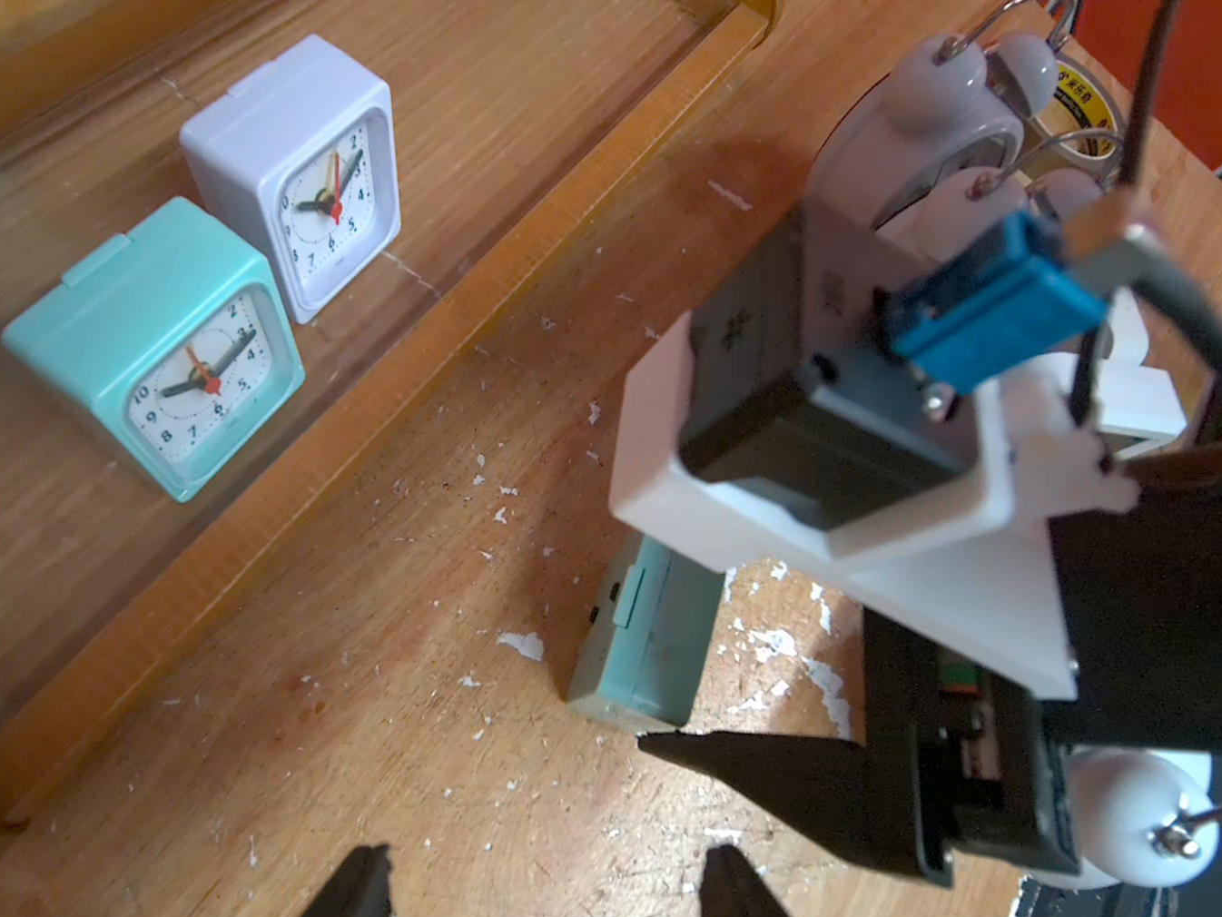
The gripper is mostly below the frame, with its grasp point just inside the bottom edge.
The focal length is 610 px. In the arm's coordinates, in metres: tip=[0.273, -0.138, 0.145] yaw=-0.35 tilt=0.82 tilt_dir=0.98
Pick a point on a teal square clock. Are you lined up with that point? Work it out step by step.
Teal square clock: at (156, 338)
Going straight down, the gripper lands at: (446, 800)
Offset right in the image ≈ -0.087 m
Offset up in the image ≈ 0.109 m
Image right, in the arm's axes = (cos(yaw), sin(yaw)) = (cos(-0.35), sin(-0.35)) = (0.939, -0.343)
Image up, in the arm's axes = (-sin(yaw), cos(yaw)) = (0.343, 0.939)
Move = offset right * image right + offset up * image up = -0.087 * (0.939, -0.343) + 0.109 * (0.343, 0.939) = (-0.044, 0.132) m
Goal = tip + move = (0.273, -0.138) + (-0.044, 0.132) = (0.229, -0.006) m
Length of the move = sqrt((-0.044)^2 + 0.132^2) = 0.139 m
Lined up (within 0.02 m)? 0.139 >= 0.02, so no
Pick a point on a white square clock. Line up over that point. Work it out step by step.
White square clock: at (289, 149)
Going straight down, the gripper lands at: (446, 800)
Offset right in the image ≈ -0.062 m
Offset up in the image ≈ 0.173 m
Image right, in the arm's axes = (cos(yaw), sin(yaw)) = (cos(-0.35), sin(-0.35)) = (0.939, -0.343)
Image up, in the arm's axes = (-sin(yaw), cos(yaw)) = (0.343, 0.939)
Move = offset right * image right + offset up * image up = -0.062 * (0.939, -0.343) + 0.173 * (0.343, 0.939) = (0.001, 0.184) m
Goal = tip + move = (0.273, -0.138) + (0.001, 0.184) = (0.274, 0.046) m
Length of the move = sqrt(0.001^2 + 0.184^2) = 0.184 m
Lined up before the move (within 0.02 m)? 0.184 >= 0.02, so no
